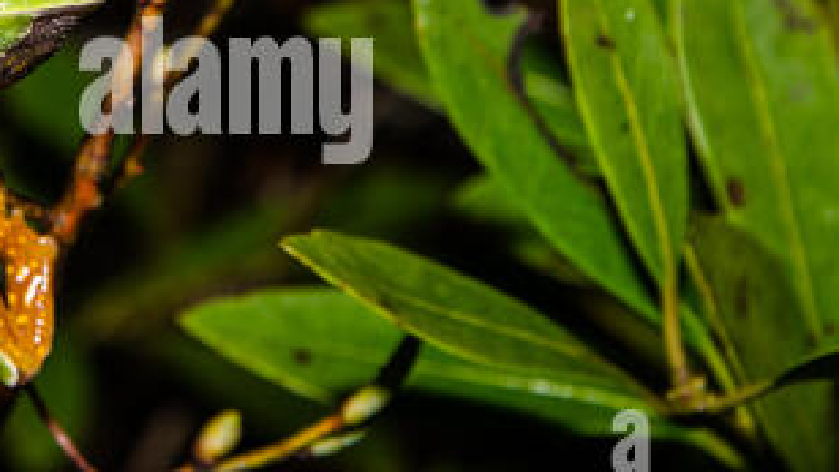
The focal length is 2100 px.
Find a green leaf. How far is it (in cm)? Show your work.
Position in the image: (366, 342)
Edges: (181, 315), (644, 407)
Span in the image = √((644 - 181)² + (407 - 315)²) = 472 px
Actual span ≈ 4.9 cm
Distance from the camera = focal length · actual span / span in the image = 2100 · 4.9 / 472 = 21.8 cm
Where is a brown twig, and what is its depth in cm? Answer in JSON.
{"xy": [281, 448], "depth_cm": 19.3}
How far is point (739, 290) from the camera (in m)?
0.197
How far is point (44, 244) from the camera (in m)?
0.191
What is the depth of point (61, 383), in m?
0.307
